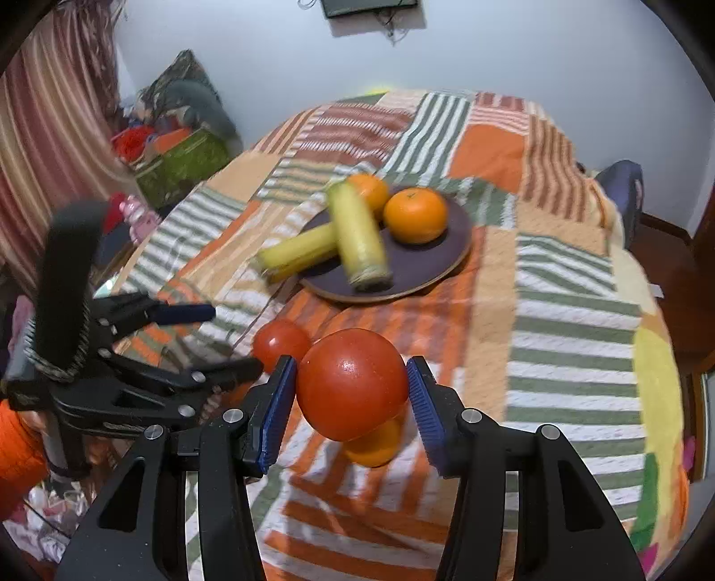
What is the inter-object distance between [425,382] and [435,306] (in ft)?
0.404

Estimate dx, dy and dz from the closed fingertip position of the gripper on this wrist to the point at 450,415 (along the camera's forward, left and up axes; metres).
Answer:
(-0.054, -0.030, 0.000)

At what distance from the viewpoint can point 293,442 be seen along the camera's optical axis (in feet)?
0.548

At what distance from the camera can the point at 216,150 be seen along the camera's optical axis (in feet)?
4.379

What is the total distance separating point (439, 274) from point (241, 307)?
188mm

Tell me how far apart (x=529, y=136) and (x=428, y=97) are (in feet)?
0.757

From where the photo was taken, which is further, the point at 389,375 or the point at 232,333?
the point at 232,333

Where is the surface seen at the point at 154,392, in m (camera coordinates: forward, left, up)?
(0.111, 0.101, -0.050)

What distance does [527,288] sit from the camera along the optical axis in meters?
0.194

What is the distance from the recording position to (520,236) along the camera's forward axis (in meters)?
0.247

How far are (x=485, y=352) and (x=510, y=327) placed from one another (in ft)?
0.089

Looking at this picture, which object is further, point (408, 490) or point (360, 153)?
point (360, 153)

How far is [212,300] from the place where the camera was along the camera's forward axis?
11.88 inches

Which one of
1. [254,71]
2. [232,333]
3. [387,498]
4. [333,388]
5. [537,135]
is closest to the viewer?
[333,388]

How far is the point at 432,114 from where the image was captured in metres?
0.436

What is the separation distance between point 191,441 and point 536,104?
760 mm

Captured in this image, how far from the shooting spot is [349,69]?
94.5cm

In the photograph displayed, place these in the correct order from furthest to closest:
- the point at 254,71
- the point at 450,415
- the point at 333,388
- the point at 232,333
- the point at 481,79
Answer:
1. the point at 254,71
2. the point at 481,79
3. the point at 232,333
4. the point at 333,388
5. the point at 450,415

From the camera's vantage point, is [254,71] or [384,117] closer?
[384,117]

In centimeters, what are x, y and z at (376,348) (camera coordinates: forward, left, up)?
(10.7, -1.1, -2.1)

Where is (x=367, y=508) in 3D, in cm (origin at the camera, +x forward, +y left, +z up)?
(12.1, -1.0, -11.9)

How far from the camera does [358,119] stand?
1.452ft

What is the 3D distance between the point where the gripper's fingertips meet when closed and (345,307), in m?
0.119

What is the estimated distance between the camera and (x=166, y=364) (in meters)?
0.208

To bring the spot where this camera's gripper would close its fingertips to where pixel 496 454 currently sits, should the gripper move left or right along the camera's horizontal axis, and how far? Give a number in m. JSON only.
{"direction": "right", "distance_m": 0.036}

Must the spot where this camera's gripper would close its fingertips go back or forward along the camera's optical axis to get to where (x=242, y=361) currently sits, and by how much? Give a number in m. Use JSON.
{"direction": "forward", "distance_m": 0.026}

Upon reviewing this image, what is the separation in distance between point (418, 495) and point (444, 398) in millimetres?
86
